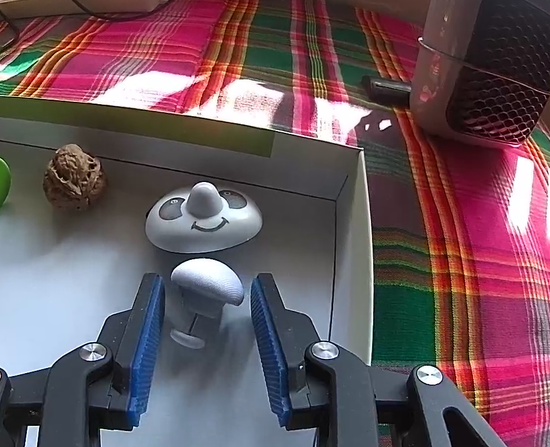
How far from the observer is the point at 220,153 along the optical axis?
151mm

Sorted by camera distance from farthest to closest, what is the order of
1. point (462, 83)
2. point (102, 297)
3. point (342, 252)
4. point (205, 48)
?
1. point (205, 48)
2. point (462, 83)
3. point (342, 252)
4. point (102, 297)

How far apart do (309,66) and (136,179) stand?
16.7 cm

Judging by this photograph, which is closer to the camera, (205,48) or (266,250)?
(266,250)

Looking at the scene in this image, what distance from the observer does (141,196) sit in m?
0.15

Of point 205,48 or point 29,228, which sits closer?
point 29,228

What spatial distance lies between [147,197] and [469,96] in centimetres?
19.4

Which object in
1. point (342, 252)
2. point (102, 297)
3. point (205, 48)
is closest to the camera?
point (102, 297)

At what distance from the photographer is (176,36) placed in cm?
24.9

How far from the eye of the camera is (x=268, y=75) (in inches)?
9.07

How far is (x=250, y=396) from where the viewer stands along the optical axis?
11.4 centimetres

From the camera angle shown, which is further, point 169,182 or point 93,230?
point 169,182

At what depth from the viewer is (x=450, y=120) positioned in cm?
19.9

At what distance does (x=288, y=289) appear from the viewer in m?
0.14

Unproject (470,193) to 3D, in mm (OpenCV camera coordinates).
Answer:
(125, -16, 199)

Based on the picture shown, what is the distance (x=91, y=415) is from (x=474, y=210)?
211 mm

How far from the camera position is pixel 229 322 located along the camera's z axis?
0.13 metres

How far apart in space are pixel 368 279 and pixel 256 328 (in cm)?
4.0

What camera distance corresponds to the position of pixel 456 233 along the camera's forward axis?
6.92 inches

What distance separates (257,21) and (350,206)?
0.23m

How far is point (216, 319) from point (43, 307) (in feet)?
0.23

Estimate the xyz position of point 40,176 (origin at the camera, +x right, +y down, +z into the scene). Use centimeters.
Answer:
(-11.6, -2.2, 14.7)

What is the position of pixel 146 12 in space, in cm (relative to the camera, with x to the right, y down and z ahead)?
(-11.4, -20.1, 27.5)
